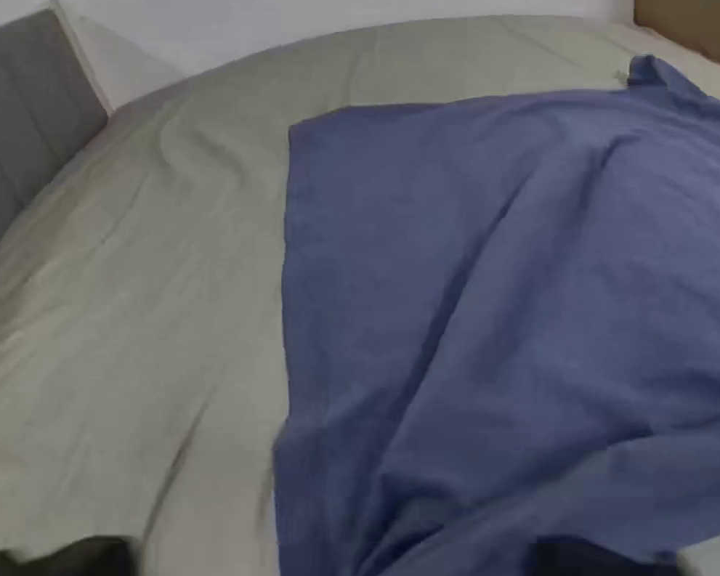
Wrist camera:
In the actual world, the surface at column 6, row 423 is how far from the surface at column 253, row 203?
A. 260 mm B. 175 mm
A
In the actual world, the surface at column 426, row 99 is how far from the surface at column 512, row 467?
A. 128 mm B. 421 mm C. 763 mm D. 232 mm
B
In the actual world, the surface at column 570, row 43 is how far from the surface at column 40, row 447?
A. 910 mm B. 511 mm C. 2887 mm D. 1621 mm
A
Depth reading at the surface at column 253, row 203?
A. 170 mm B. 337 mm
B
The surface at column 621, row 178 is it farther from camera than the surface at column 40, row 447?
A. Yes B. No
A
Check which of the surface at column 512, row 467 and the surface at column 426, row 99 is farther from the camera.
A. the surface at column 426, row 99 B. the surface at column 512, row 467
A
